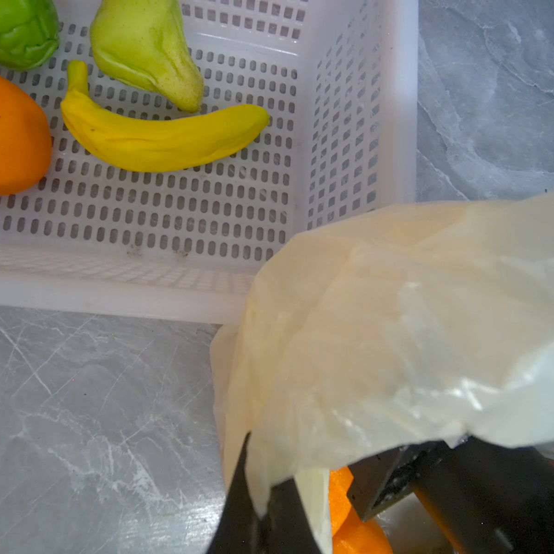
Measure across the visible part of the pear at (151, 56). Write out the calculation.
Physical size: about 6.6 cm
Edges: (93, 56), (190, 56)
Size in pixels = 190 - 93 = 97 px
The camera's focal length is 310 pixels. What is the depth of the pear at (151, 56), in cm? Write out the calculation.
Depth = focal length * physical size / size in pixels = 310 * 6.6 / 97 = 21.1 cm
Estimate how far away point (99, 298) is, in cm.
14.4
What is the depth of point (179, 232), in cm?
25.0
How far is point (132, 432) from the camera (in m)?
0.231
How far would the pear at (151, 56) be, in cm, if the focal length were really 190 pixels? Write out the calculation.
Depth = focal length * physical size / size in pixels = 190 * 6.6 / 97 = 12.9 cm
